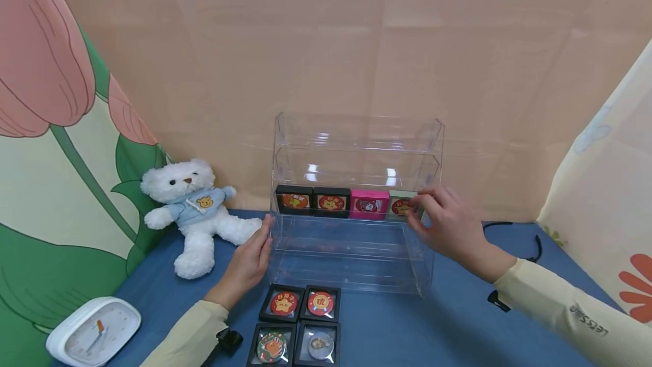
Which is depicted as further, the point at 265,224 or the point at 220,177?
the point at 220,177

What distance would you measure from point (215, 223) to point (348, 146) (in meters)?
0.382

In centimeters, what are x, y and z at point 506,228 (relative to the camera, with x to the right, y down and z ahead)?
(47.9, 13.7, 65.8)

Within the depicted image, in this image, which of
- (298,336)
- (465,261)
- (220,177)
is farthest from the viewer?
(220,177)

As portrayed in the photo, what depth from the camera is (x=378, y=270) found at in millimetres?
538

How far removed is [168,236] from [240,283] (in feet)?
1.150

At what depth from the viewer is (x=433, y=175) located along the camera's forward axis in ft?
1.521

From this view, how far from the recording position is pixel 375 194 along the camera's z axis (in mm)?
440

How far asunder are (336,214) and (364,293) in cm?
18.9

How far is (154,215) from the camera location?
1.702 ft

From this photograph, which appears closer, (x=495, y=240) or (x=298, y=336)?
(x=298, y=336)

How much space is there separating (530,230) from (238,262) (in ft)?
2.469

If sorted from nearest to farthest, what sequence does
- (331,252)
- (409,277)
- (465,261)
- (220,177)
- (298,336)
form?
(465,261)
(298,336)
(409,277)
(331,252)
(220,177)

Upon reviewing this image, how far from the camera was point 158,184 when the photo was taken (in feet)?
1.794

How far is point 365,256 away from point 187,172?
0.469 meters

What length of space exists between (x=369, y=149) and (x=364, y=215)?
17.1 cm

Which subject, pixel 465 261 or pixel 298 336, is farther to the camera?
pixel 298 336

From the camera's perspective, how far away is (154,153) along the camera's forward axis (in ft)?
1.934

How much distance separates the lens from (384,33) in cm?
40.4

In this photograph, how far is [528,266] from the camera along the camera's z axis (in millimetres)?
297

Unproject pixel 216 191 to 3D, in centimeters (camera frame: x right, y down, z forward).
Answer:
(-29.1, 2.4, 62.0)

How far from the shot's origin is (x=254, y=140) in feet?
1.901

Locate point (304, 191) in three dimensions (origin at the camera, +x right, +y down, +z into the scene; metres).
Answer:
(-0.049, 0.018, 0.462)
